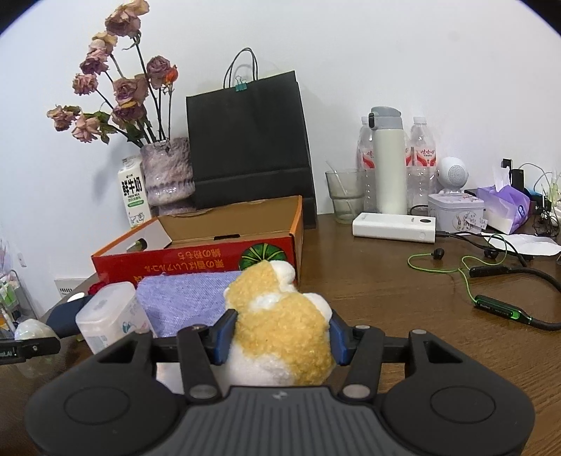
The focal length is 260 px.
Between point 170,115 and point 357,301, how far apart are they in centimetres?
65.1

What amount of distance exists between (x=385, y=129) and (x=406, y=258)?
0.789ft

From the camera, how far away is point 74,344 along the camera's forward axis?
249 millimetres

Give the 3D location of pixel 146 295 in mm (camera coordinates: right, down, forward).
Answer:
(-156, 50, 272)

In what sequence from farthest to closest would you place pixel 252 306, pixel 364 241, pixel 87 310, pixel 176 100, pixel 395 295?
1. pixel 176 100
2. pixel 364 241
3. pixel 395 295
4. pixel 87 310
5. pixel 252 306

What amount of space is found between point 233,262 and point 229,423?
0.272m

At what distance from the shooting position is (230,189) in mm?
541

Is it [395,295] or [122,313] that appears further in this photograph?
[395,295]

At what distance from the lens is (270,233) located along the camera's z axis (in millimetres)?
531

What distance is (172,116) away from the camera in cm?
59.3

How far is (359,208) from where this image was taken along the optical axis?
0.520m

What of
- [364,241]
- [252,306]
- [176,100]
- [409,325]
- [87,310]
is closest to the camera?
[252,306]

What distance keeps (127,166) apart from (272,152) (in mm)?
390

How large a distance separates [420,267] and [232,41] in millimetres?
663

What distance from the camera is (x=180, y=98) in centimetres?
56.9

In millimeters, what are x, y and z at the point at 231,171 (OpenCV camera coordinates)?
(-105, -173, 529)

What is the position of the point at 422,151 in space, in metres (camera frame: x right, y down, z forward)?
(0.322, -0.232, 0.501)

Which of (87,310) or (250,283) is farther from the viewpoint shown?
(87,310)

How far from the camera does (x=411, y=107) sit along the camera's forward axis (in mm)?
508

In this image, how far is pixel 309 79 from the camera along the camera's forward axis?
521 mm

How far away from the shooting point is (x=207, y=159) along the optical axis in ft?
1.718

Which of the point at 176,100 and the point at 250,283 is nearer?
the point at 250,283

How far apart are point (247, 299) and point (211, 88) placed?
2.071ft
